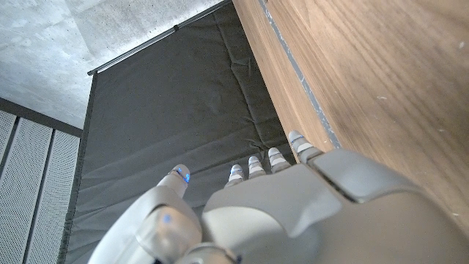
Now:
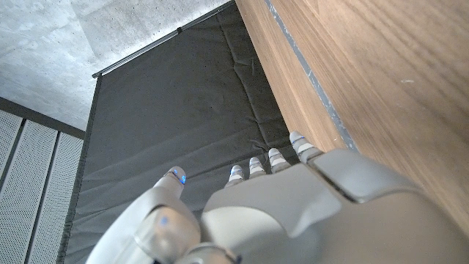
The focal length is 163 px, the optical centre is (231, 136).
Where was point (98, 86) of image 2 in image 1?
[94, 83]
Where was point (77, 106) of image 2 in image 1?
[72, 104]
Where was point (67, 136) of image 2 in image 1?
[62, 133]
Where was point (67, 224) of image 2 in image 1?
[67, 222]
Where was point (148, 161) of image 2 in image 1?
[147, 160]
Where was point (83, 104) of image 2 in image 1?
[78, 102]
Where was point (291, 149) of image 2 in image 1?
[286, 147]
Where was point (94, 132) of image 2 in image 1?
[91, 130]
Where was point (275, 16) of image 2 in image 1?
[271, 22]
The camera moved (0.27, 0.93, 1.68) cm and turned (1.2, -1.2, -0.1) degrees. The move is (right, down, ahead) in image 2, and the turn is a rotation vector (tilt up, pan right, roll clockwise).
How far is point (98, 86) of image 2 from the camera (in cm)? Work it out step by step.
Match in image 1: (94, 83)
Lens distortion: small
Corrected for the turn = (94, 83) rotated by (-1.2, 1.2, 0.1) degrees = (101, 87)
Disparity in x = 101 - 98 = 3 px, too small to triangulate
Depth by eye: about 91.2 cm
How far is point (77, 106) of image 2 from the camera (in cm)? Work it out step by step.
Match in image 1: (72, 104)
Lens distortion: small
Corrected for the turn = (72, 104) rotated by (-1.2, 1.2, 0.1) degrees = (79, 108)
Disparity in x = 79 - 77 = 2 px, too small to triangulate
Depth by eye: about 118.9 cm
